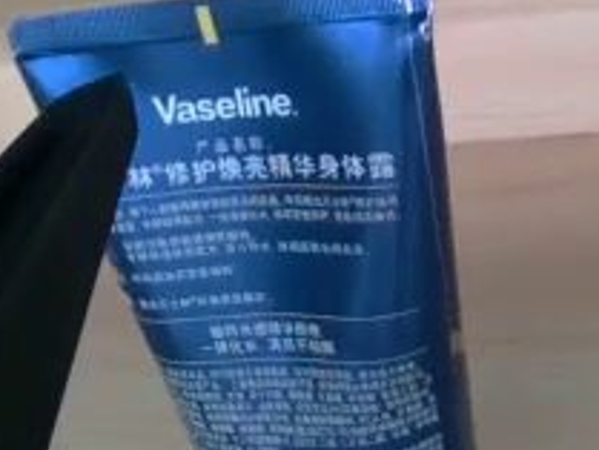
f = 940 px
From the camera, how far is the spot at (560, 98)?
(A) 0.220 m
(B) 0.895 m
(C) 0.443 m
(D) 1.807 m
(C)
distance the spot at (368, 78) and the spot at (396, 310)
(A) 0.064 m
(B) 0.046 m
(B)
What is the distance between the camera and the spot at (351, 282)?
(A) 0.084 m
(B) 0.175 m
(B)
If I'm looking through this camera, how far away is the spot at (368, 78)?
(A) 0.154 m
(B) 0.076 m
(A)
Camera distance of the spot at (141, 187)?
(A) 0.101 m
(B) 0.182 m
(C) 0.327 m
(B)
dist the spot at (141, 187) to the spot at (351, 282)?
(A) 0.138 m
(B) 0.043 m
(C) 0.077 m
(B)
